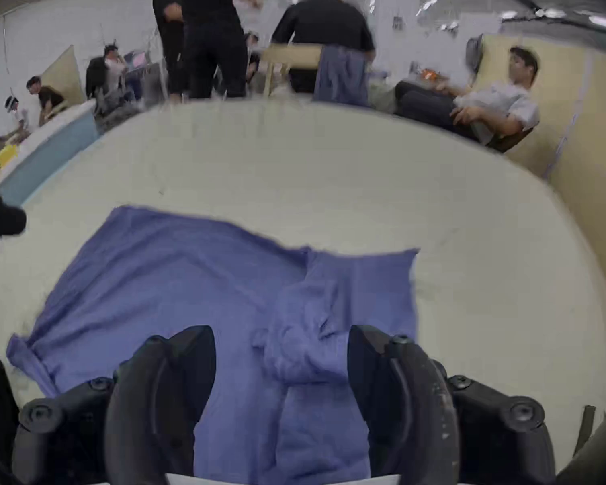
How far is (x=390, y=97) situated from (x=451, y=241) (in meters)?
1.593

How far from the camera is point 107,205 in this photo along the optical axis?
37.0 centimetres

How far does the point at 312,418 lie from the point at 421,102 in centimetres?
127.4

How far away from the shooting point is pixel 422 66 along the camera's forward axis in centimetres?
430.2

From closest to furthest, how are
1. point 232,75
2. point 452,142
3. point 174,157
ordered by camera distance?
1. point 174,157
2. point 452,142
3. point 232,75

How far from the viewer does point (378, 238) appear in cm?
34.7

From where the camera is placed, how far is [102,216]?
1.146ft

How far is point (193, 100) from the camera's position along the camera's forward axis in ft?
3.730

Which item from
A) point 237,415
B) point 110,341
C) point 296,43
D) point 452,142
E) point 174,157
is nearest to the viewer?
point 237,415

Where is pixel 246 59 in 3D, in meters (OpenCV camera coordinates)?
(-0.314, -1.079, 1.028)

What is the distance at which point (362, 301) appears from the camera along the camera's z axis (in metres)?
0.255

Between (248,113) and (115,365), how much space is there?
80.9 centimetres

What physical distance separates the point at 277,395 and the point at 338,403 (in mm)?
62

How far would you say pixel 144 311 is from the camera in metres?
0.242

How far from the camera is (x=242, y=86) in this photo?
1124mm

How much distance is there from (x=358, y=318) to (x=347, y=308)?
1.6cm

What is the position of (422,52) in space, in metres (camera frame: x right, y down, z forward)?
(3.279, -4.851, 4.039)

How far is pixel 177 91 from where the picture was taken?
4.526ft

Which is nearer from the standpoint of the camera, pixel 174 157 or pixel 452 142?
pixel 174 157

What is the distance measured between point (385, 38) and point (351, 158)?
237.27 inches

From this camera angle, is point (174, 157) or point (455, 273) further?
point (174, 157)

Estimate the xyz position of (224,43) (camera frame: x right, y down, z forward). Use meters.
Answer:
(-0.410, -1.074, 0.869)
